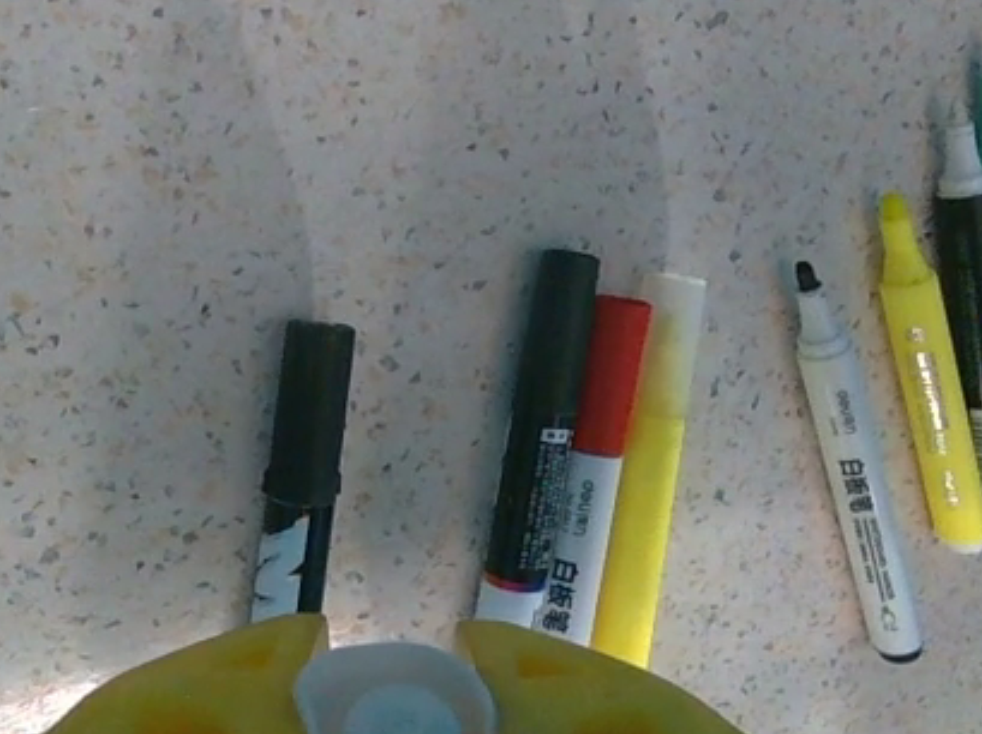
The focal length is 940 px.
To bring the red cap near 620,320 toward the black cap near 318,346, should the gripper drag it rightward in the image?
no
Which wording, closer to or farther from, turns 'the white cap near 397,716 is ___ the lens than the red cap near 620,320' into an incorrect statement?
farther from
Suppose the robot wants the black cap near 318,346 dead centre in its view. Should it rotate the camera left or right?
left
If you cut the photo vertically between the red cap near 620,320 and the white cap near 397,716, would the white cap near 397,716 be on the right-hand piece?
no
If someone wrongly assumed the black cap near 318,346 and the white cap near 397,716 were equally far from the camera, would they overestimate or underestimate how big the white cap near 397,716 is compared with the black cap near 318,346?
overestimate
